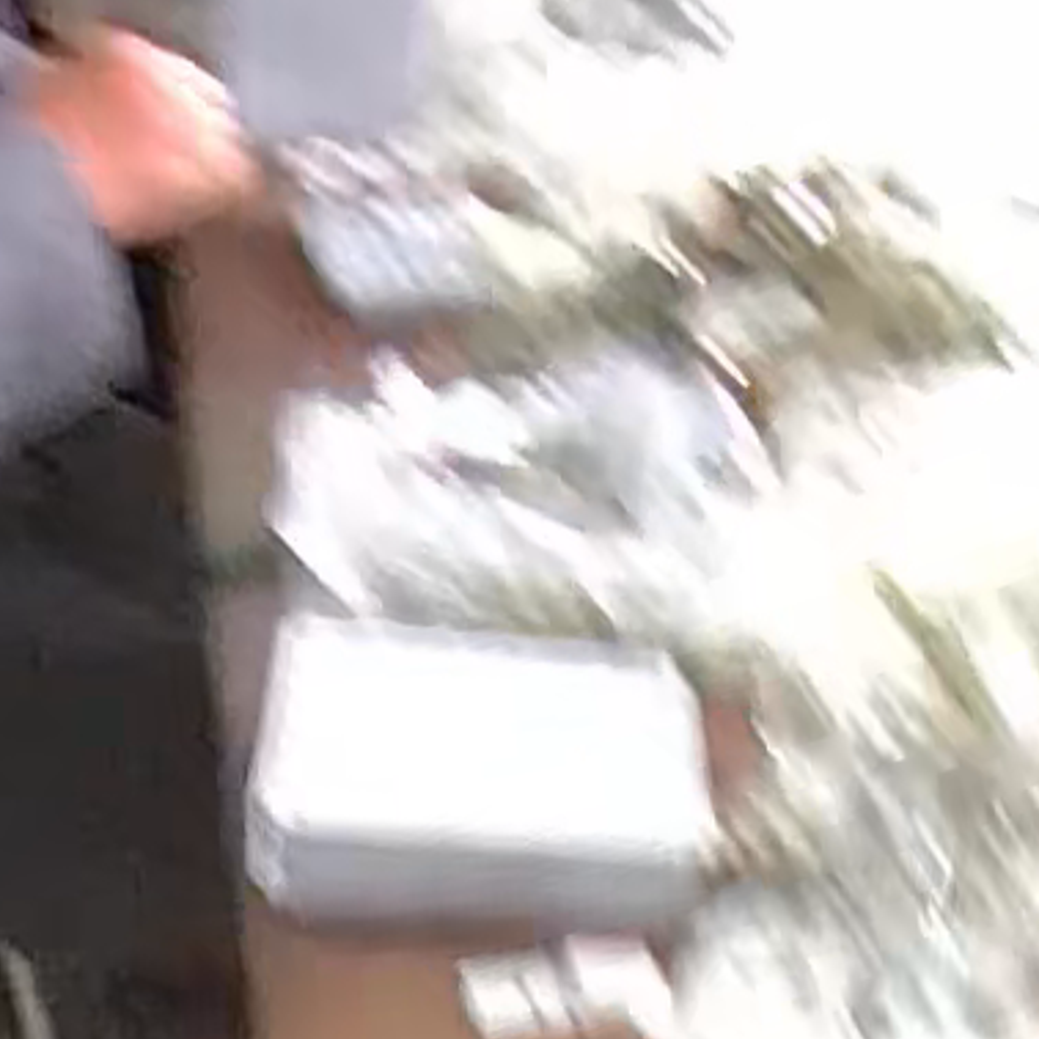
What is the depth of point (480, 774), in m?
0.54
